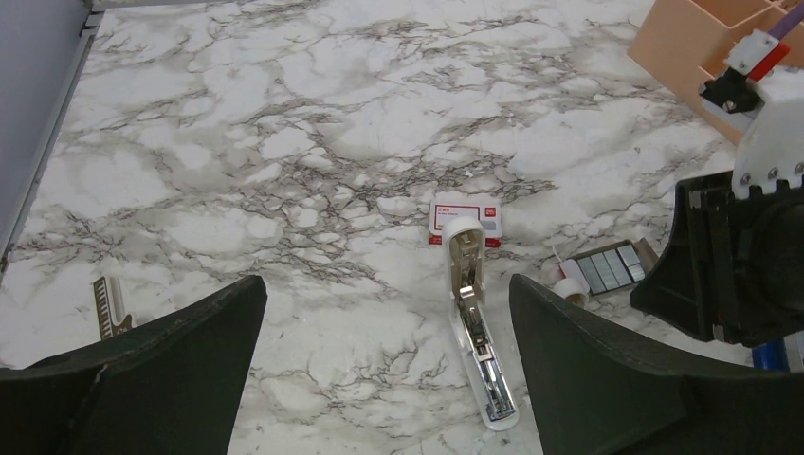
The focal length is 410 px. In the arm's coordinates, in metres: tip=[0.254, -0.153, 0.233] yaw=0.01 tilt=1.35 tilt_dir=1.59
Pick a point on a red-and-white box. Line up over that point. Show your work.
Red-and-white box: at (486, 209)
Spot straight below the gripper: (398, 374)
Error right in the image: about 0.084 m
Error up in the image: about 0.148 m
Image right, in the arm's axes = (cos(yaw), sin(yaw)) = (cos(0.01), sin(0.01)) = (1.000, 0.010)
Image up, in the arm's axes = (-sin(yaw), cos(yaw)) = (-0.010, 1.000)
Move = error right * image right + error up * image up = 0.084 * (1.000, 0.010) + 0.148 * (-0.010, 1.000) = (0.083, 0.149) m
New position = tip + move = (0.254, -0.153) + (0.083, 0.149) = (0.337, -0.004) m
Length of the move = sqrt(0.083^2 + 0.149^2) = 0.171 m
Already lined up (within 0.02 m)? 0.171 >= 0.02, so no
